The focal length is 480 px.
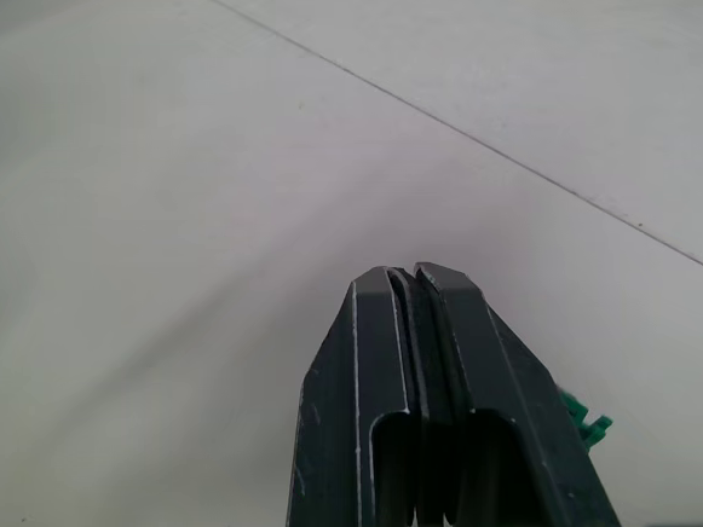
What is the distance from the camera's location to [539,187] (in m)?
0.164

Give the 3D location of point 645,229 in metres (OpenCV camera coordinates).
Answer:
(0.096, -0.011, 0.153)

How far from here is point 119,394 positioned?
0.375 ft

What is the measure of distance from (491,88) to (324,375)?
0.605 feet

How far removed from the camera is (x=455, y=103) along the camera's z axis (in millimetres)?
201

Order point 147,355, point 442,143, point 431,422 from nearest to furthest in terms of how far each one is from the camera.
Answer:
point 431,422, point 147,355, point 442,143

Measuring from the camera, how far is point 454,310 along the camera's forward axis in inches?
2.74

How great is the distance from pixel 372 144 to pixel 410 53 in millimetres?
80

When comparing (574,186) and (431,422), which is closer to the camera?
(431,422)

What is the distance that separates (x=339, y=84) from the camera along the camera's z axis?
207 millimetres

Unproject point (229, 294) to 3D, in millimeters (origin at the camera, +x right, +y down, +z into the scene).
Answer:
(-34, 9, 132)

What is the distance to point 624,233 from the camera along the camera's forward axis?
15.0cm

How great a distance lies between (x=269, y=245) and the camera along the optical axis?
0.471 ft

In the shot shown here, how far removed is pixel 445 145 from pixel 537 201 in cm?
4.1

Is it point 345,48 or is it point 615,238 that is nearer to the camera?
point 615,238

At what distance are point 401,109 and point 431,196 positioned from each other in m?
0.054

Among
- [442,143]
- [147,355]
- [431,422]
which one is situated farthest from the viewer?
[442,143]

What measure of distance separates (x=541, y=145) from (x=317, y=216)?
0.307 ft

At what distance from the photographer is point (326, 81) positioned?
0.682 feet

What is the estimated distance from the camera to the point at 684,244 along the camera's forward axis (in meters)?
0.149

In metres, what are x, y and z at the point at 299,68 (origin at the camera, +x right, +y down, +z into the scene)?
(-0.023, -0.088, 0.215)

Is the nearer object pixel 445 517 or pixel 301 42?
pixel 445 517

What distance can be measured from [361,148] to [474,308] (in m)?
0.118
